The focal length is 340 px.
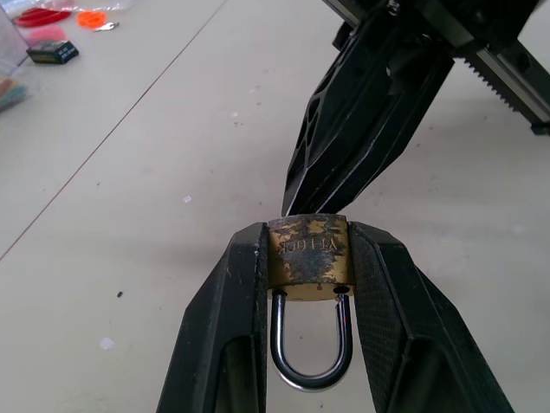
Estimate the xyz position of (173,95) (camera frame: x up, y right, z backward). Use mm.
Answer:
(99, -90, -303)

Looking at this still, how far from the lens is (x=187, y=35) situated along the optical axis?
38.8cm

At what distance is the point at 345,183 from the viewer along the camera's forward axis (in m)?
0.106

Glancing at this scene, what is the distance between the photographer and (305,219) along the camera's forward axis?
9.5 cm

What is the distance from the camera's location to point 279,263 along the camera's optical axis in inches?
3.62

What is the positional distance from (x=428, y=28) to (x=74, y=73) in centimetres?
37.3

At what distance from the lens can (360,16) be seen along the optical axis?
0.371 feet

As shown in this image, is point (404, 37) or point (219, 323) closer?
point (219, 323)

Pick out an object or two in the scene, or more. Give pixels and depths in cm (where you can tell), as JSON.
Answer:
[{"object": "brass padlock", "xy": [308, 259], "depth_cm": 9.0}, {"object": "shackle", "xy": [310, 344]}]

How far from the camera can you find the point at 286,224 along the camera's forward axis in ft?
0.315

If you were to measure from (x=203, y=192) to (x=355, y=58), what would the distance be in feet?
0.459

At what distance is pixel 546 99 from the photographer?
0.364ft

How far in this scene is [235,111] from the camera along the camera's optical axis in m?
0.274

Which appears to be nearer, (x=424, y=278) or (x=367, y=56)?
(x=424, y=278)

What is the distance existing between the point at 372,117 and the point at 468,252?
0.104 m

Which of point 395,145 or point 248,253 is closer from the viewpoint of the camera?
point 248,253

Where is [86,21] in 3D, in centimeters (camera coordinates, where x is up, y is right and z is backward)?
(24.5, -24.9, -44.6)

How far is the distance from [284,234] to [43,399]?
0.451 ft
